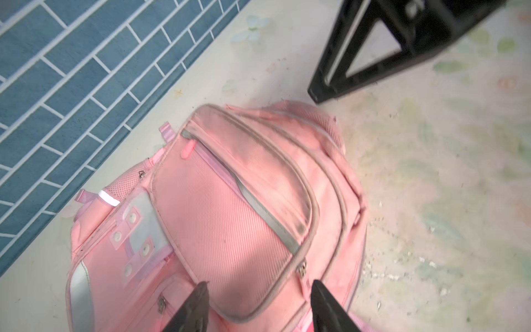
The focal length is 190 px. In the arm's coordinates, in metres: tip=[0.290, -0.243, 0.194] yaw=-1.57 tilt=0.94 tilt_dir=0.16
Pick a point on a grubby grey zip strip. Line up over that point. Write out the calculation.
Grubby grey zip strip: at (288, 240)
Going straight down, the gripper lands at: (273, 285)
Offset right in the image ≈ 0.015 m
Offset up in the image ≈ 0.032 m
Image right, in the arm's axes = (cos(yaw), sin(yaw)) = (cos(-1.57), sin(-1.57)) = (0.001, -1.000)
Image up, in the arm's axes = (-sin(yaw), cos(yaw)) = (1.000, 0.001)
Move = offset right × image right + offset up × image up = 0.015 × (0.001, -1.000) + 0.032 × (1.000, 0.001) = (0.032, -0.015) m
Target = tip + move = (0.290, -0.243) + (0.032, -0.015) = (0.322, -0.258) m
Distance to move = √(0.032² + (-0.015)²) = 0.035 m
Lined up before the move (within 0.02 m)? 0.035 ≥ 0.02, so no
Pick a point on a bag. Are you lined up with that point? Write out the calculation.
Bag: at (238, 211)
Going straight down, the gripper lands at: (273, 285)
Offset right in the image ≈ -0.034 m
Offset up in the image ≈ 0.063 m
Image right, in the arm's axes = (cos(yaw), sin(yaw)) = (cos(-1.57), sin(-1.57)) = (0.001, -1.000)
Image up, in the arm's axes = (-sin(yaw), cos(yaw)) = (1.000, 0.001)
Move = offset right × image right + offset up × image up = -0.034 × (0.001, -1.000) + 0.063 × (1.000, 0.001) = (0.063, 0.034) m
Target = tip + move = (0.290, -0.243) + (0.063, 0.034) = (0.353, -0.209) m
Distance to move = √(0.063² + 0.034²) = 0.072 m
Lined up (within 0.02 m)? 0.072 ≥ 0.02, so no
